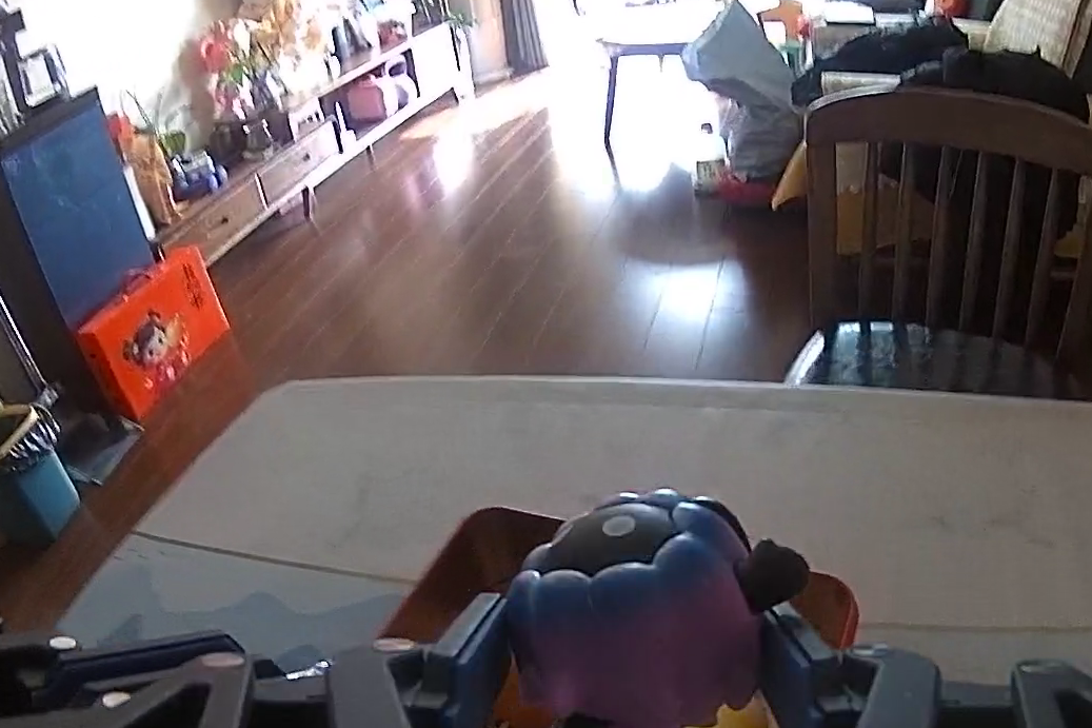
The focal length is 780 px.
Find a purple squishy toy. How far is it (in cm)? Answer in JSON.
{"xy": [638, 613], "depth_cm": 12.0}
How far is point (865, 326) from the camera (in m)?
1.148
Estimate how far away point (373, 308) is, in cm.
230.7
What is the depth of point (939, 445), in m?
0.451
